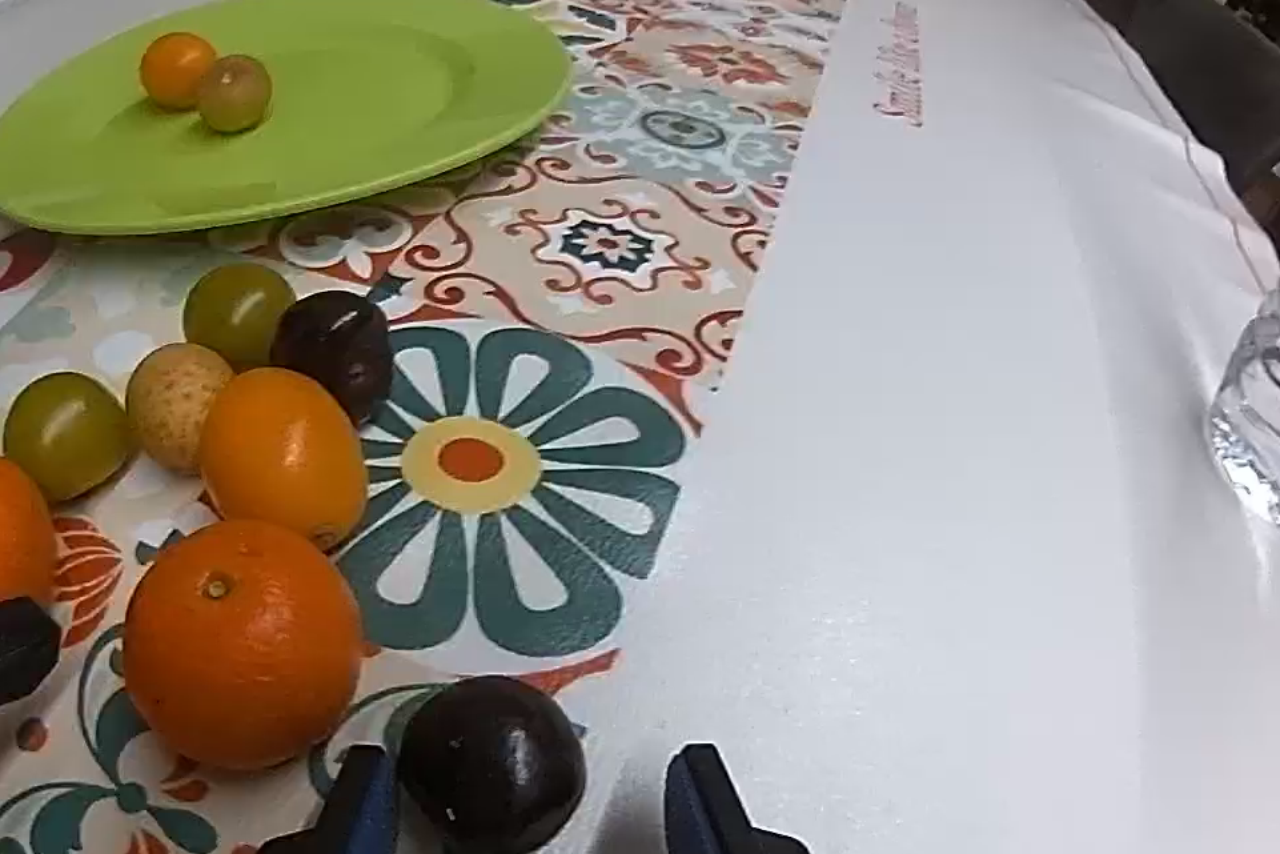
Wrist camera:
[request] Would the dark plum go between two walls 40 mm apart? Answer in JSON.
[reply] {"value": true}
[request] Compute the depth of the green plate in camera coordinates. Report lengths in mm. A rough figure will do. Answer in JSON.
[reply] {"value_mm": 277}
